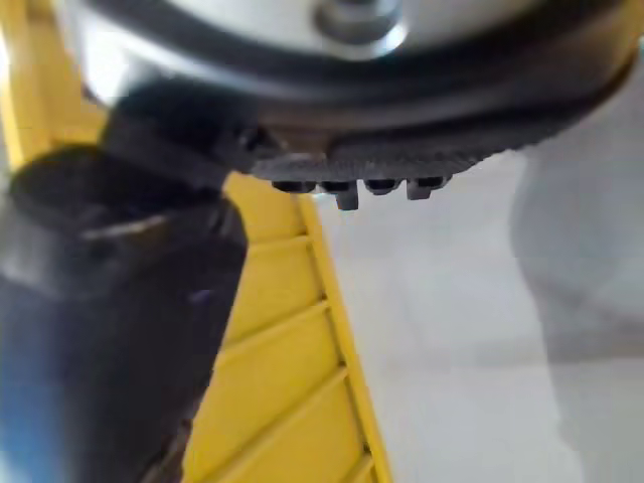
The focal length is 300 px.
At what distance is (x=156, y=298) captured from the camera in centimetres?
4.5

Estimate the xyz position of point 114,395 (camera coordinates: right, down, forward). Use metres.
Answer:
(-0.029, 0.020, 0.042)

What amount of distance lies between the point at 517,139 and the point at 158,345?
0.07m

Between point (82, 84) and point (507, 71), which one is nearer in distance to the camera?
point (507, 71)

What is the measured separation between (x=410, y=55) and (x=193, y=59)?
0.04m

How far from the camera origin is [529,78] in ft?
0.16

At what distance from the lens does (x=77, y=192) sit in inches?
1.50

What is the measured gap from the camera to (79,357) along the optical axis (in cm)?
3.9

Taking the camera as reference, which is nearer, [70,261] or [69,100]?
[70,261]

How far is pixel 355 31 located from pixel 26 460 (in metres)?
0.08

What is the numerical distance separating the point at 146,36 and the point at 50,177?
0.03m

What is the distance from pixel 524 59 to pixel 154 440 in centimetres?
8.4

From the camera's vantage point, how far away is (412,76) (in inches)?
2.01

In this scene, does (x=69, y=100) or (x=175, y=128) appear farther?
(x=69, y=100)

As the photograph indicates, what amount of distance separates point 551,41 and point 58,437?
0.09 m

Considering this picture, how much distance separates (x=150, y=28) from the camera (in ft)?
0.15

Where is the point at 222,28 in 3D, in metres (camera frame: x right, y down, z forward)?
(-0.016, -0.034, 0.047)

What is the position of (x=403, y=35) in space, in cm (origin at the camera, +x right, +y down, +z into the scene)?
(1.2, -3.3, 4.8)

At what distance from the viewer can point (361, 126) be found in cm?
5.6

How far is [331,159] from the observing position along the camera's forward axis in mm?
64

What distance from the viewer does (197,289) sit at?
51 millimetres
